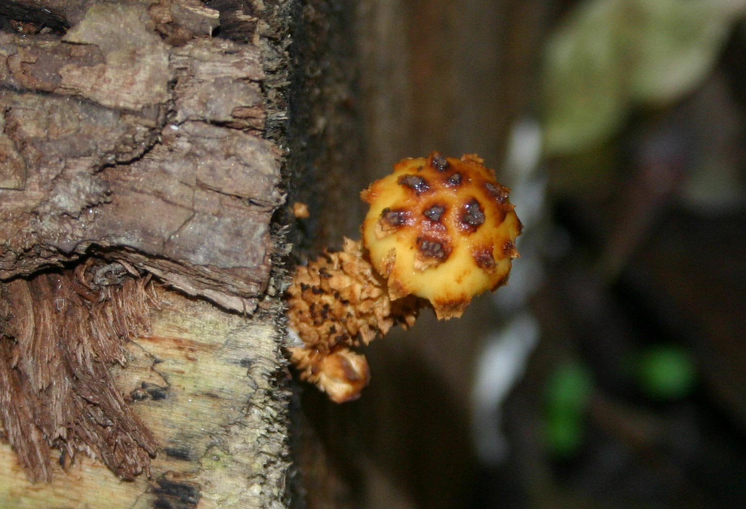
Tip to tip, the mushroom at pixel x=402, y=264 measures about 7 centimetres.
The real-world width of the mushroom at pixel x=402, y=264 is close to 4 centimetres.
